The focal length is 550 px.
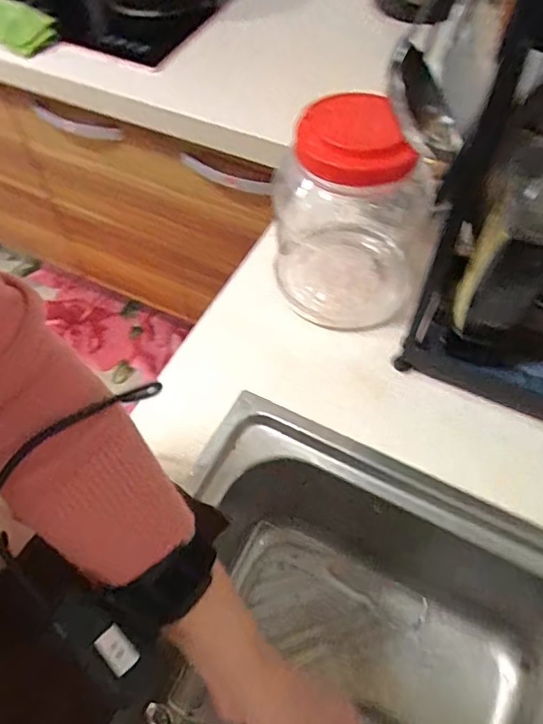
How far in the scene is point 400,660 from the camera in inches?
24.83

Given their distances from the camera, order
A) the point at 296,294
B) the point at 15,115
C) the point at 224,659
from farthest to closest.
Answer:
the point at 15,115 > the point at 296,294 > the point at 224,659

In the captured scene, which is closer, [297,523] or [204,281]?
[297,523]

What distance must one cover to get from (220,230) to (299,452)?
0.638 metres

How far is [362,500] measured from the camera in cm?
56.8

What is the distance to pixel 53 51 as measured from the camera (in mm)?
951

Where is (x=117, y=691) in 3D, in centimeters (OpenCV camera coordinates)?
(-13.8, 29.6, 49.0)

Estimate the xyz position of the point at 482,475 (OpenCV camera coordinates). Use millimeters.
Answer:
(238, 128, 616)

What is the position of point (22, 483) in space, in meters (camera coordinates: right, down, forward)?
(-0.134, 0.065, 0.293)

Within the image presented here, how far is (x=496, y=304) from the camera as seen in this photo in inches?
24.83

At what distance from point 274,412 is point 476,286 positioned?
9.29 inches

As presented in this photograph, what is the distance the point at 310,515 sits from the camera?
0.647 metres

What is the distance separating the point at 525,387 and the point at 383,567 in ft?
0.868

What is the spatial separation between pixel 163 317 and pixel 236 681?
1201 mm

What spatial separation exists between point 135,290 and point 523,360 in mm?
1029

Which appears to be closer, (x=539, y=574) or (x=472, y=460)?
(x=539, y=574)

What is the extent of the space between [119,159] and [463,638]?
97.4 centimetres

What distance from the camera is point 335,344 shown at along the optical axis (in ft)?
2.052

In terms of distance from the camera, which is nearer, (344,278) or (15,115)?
(344,278)

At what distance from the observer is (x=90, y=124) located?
3.147 ft

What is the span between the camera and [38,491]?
0.296 metres

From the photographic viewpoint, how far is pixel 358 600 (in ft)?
2.151

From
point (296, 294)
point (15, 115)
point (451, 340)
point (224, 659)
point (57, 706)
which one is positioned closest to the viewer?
point (224, 659)
